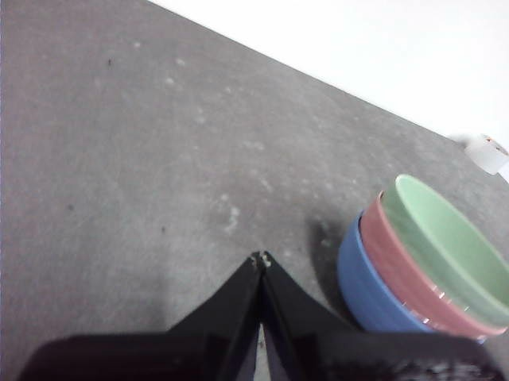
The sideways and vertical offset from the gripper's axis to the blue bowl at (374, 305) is 9 cm to the right and 12 cm down.
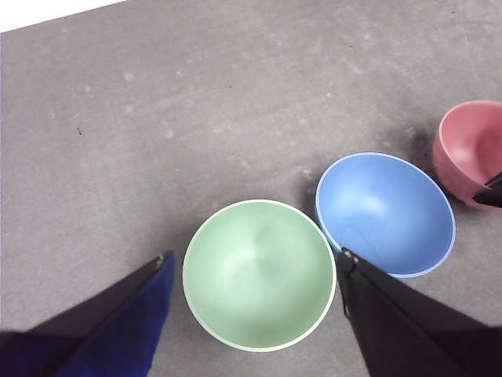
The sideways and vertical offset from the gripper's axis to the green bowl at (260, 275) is 0 cm to the right and 17 cm down.
